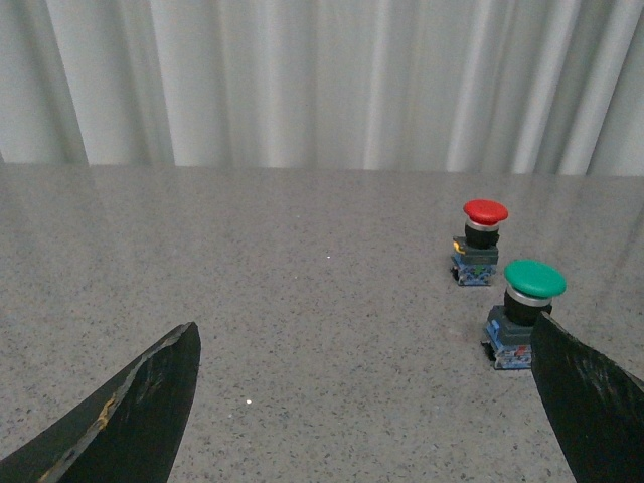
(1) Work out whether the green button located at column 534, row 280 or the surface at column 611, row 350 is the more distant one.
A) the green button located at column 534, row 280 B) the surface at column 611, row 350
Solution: B)
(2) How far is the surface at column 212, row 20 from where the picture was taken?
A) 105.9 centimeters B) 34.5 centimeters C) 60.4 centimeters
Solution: C)
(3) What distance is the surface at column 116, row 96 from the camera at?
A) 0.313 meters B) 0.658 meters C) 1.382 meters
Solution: B)
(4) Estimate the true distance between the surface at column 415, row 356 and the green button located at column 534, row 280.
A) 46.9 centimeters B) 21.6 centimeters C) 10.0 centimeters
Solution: C)
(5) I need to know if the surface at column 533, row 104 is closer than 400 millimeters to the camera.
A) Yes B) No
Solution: B)
